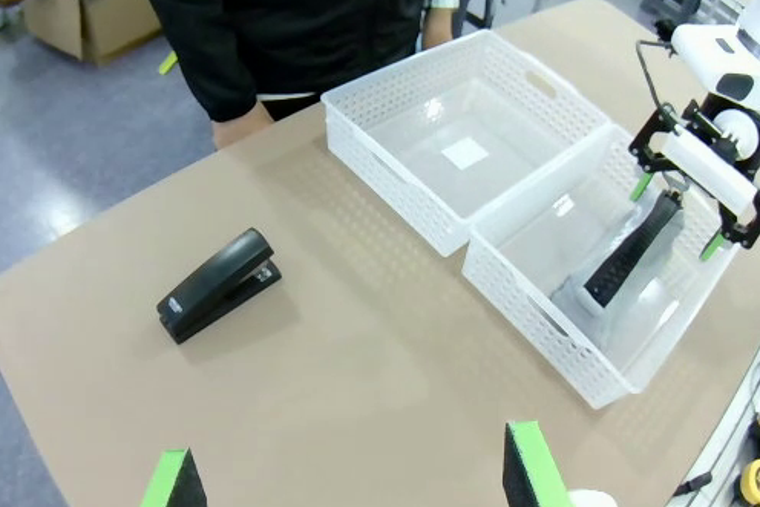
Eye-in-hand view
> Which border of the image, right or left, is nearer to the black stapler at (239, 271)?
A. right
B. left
B
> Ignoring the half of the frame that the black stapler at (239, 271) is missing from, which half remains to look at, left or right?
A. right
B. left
B
